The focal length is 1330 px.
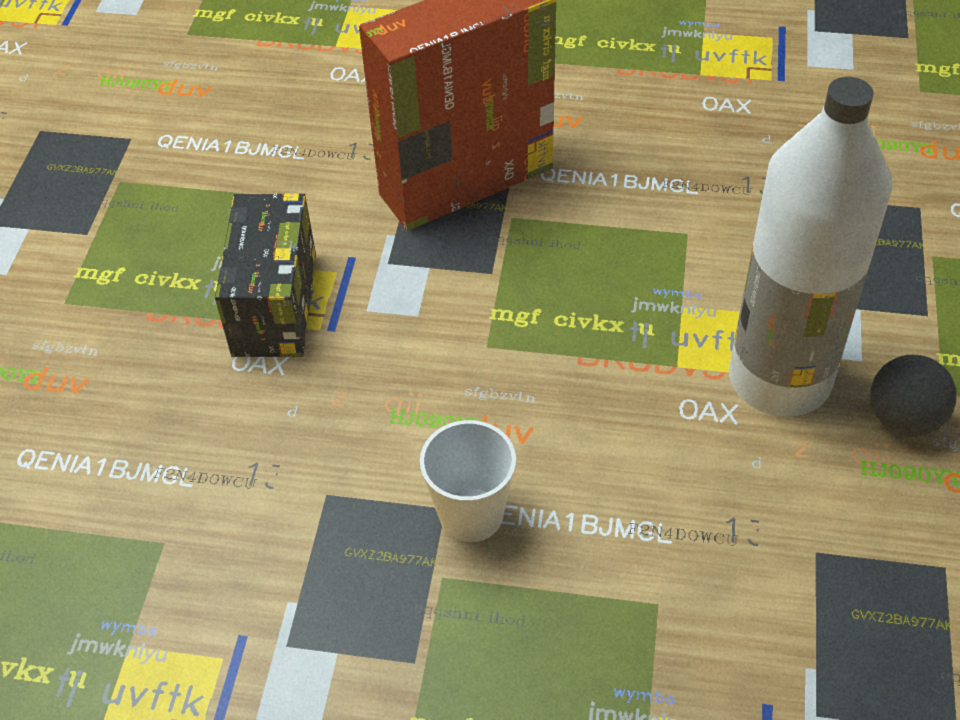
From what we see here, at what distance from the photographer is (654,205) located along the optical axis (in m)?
1.262

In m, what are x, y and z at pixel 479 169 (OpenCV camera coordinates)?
(0.000, -0.178, 1.241)

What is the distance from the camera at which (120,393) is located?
3.740 feet

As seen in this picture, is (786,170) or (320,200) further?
(320,200)

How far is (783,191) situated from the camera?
0.935 meters

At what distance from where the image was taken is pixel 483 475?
1051mm

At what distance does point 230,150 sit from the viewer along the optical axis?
52.19 inches

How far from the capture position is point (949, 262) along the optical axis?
120.7 cm

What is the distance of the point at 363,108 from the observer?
53.51 inches

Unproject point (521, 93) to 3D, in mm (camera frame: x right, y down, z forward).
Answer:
(37, -241, 1199)

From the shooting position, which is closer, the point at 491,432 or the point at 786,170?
the point at 786,170

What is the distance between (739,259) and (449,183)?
0.906ft

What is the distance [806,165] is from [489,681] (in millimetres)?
432

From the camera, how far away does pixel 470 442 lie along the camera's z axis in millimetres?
1028

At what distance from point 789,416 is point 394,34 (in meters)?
0.459

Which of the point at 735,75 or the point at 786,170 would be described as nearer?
the point at 786,170

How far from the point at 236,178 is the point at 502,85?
293 millimetres
